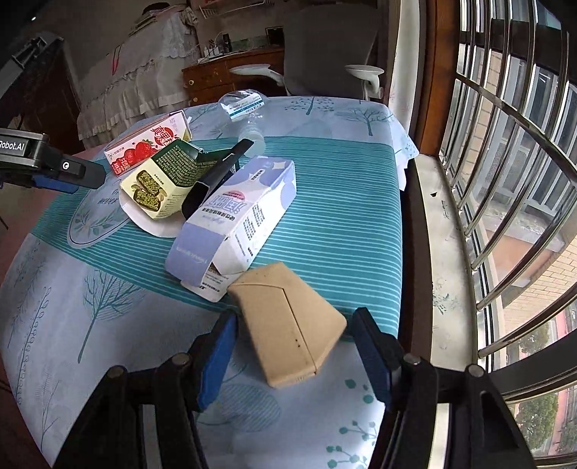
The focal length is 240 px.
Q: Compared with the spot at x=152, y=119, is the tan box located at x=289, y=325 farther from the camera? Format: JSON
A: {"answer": false}
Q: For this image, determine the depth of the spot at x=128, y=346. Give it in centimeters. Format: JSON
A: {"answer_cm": 11.7}
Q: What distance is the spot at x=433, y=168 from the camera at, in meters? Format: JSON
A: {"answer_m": 0.783}
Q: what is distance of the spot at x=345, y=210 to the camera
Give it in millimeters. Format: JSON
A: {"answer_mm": 176}
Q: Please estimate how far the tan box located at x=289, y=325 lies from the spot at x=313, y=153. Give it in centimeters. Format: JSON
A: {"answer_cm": 19.2}
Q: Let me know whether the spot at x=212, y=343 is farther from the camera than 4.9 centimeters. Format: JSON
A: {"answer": true}
